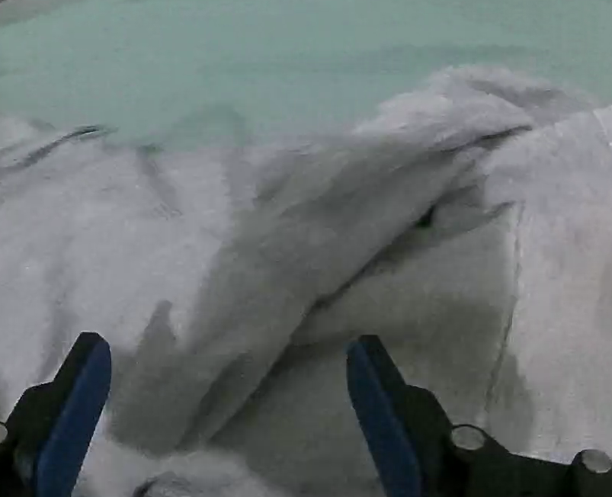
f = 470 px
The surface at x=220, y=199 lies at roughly 20 centimeters from the camera.
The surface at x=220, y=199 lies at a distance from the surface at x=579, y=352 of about 16 centimeters.
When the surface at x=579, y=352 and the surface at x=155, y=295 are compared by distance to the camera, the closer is the surface at x=579, y=352.
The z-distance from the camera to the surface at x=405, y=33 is 26 centimeters.
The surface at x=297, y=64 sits 26 centimeters from the camera.
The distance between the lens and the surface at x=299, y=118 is 24 centimeters.
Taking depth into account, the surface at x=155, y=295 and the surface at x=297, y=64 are 16 centimeters apart.
